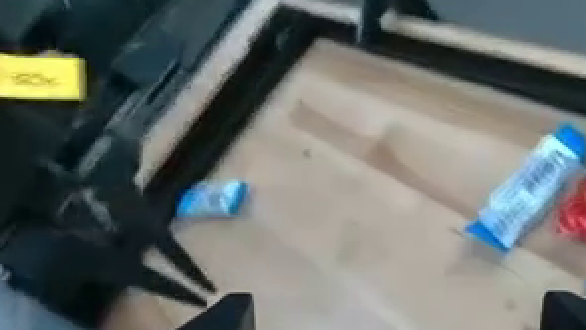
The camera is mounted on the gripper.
> how much further is point (380, 6) than point (553, 205) from the cam
[millimetres] No need to be exact.
~209 mm.
> the depth at point (513, 267)? [millimetres] No need to be exact.
~383 mm.
> Guess how far point (14, 72) is from the lens. [millimetres] No need to be exact.
~234 mm.
> How much farther from the viewer is point (296, 279) than point (144, 100)? [millimetres] No need to be exact.
~208 mm.
> What is the depth value of point (362, 241)? [millimetres] No need to be exact.
~483 mm.
> Find the real distance, not the image one, between point (144, 100) and point (14, 72). [millimetres] No need to be exact.
~72 mm.
